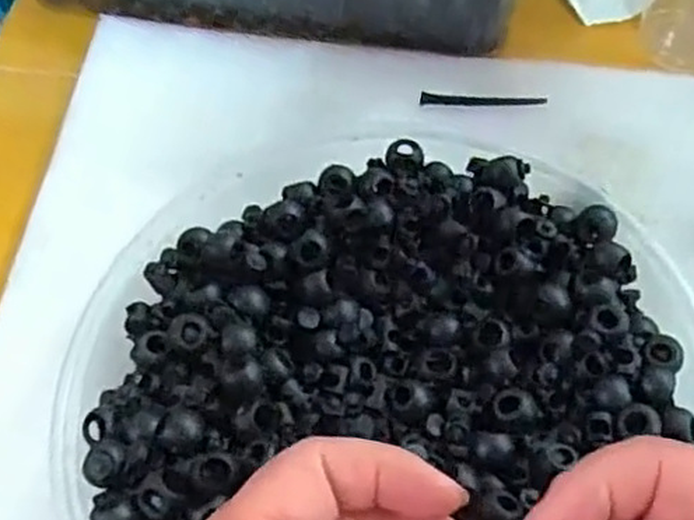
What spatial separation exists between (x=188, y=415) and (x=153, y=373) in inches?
1.08

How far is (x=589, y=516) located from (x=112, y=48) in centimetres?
34.5

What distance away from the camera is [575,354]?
294mm

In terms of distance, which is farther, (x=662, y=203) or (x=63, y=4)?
(x=63, y=4)

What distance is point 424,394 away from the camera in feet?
0.98

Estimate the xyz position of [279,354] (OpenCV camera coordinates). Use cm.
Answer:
(-2.5, 3.5, 31.0)

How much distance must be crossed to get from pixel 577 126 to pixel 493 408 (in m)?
0.17

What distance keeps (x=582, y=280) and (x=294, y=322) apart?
0.11 meters

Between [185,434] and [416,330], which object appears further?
[416,330]

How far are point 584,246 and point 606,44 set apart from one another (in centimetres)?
18.7

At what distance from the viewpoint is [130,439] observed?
28.0 centimetres

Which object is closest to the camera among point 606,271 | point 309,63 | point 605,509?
point 605,509

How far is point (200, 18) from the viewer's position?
0.45 m

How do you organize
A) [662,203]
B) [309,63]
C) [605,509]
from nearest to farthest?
1. [605,509]
2. [662,203]
3. [309,63]

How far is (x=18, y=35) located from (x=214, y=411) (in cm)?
28.0

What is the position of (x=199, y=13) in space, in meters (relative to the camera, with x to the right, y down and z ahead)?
(-0.079, -0.133, 0.453)

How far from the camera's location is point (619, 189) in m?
0.38

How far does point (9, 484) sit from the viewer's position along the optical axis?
0.32 metres

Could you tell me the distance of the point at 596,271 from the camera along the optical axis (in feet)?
1.01

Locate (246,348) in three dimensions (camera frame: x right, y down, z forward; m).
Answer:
(-0.036, 0.032, 0.298)

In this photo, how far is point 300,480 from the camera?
0.683ft

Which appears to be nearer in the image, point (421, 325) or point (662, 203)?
point (421, 325)

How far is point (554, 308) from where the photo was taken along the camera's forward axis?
0.30m
